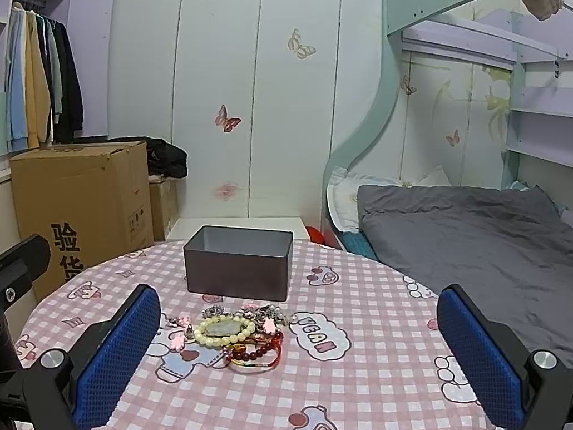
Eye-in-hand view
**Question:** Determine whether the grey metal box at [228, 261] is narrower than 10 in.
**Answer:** yes

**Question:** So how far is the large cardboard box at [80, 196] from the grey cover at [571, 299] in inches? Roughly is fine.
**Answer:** approx. 58 in

